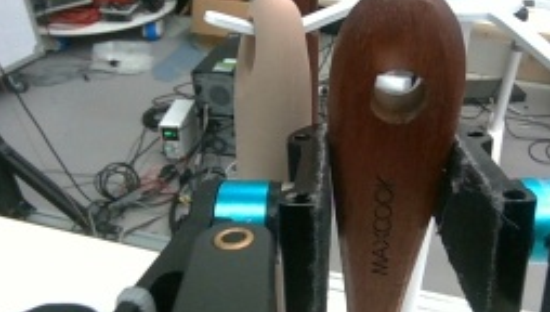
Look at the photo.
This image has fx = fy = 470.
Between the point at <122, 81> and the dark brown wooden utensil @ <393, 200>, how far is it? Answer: 2.48 m
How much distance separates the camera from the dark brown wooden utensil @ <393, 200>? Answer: 0.09 m
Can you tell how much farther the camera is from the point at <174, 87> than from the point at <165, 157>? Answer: 0.49 m
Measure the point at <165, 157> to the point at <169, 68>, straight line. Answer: 0.82 m
